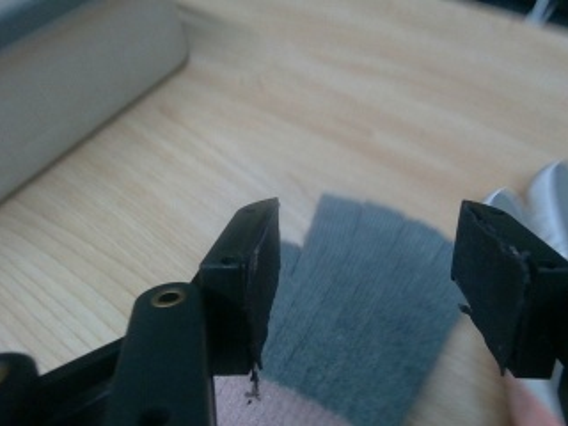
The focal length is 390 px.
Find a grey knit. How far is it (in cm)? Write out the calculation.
Pixel: (371, 293)
Opposite edges: (313, 398), (404, 216)
Apparent size = sqrt((404 - 313)^2 + (398 - 216)^2) = 203 px
Physical size: about 10.1 cm
Depth = focal length * physical size / apparent size = 390 * 10.1 / 203 = 19.4 cm
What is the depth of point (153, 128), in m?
0.263
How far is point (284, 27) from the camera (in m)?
0.330
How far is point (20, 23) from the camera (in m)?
0.190
